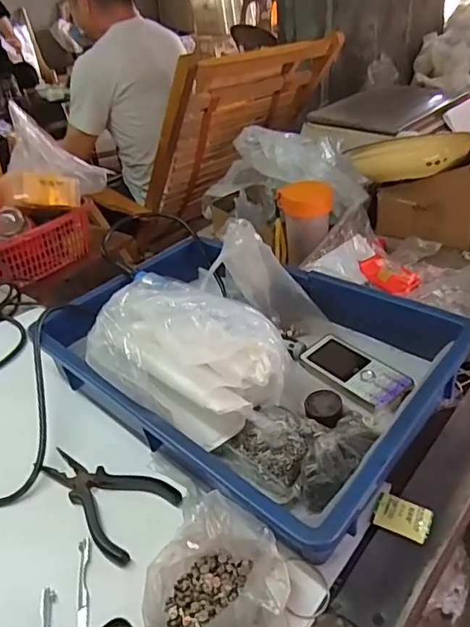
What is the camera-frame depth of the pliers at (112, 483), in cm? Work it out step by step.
Edge pixels: (41, 469), (182, 500)
Actual size parallel to the image plane ≈ 13.7 cm
Size in the image = √((182 - 41)² + (500 - 469)²) = 144 px
Focal length ≈ 530 px
Distance = focal length × actual size / size in the image = 530 × 13.7 / 144 = 50.4 cm
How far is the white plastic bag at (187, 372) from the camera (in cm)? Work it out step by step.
Edge pixels: (114, 293), (276, 403)
Actual size parallel to the image plane ≈ 19.5 cm
Size in the image = √((276 - 114)² + (403 - 293)²) = 196 px
Distance = focal length × actual size / size in the image = 530 × 19.5 / 196 = 52.7 cm
